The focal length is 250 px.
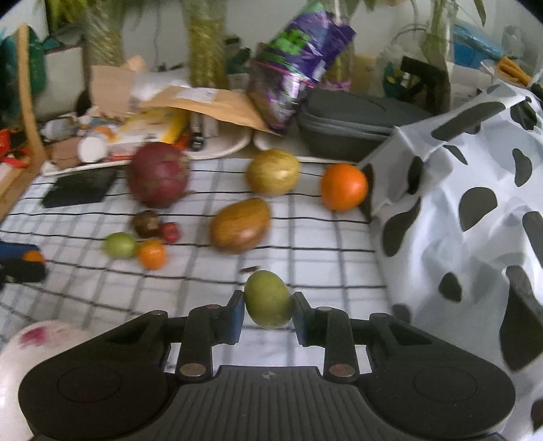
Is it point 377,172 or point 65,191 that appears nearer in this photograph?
point 377,172

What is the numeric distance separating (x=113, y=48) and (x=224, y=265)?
50.6cm

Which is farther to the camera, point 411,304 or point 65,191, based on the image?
point 65,191

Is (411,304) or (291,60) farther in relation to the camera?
(291,60)

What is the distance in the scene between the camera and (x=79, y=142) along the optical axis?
0.319 m

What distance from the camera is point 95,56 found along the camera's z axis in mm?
330

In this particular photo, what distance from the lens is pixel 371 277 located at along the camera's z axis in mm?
216

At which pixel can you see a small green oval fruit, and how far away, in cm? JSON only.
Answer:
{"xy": [267, 299], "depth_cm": 12.8}

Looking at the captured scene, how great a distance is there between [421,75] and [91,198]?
54.8 cm

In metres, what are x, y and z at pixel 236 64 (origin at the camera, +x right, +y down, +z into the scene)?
(-0.092, -0.497, 0.609)

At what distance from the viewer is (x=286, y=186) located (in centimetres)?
26.1

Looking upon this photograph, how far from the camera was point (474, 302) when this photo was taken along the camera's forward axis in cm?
14.2

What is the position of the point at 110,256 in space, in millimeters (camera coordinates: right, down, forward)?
(-165, 21, 230)

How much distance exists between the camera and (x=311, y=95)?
12.47 inches

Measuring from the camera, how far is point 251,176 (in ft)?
0.859

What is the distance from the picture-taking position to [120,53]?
35.7cm

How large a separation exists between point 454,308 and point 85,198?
44.3 centimetres

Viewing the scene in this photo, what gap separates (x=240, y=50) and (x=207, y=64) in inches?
13.43
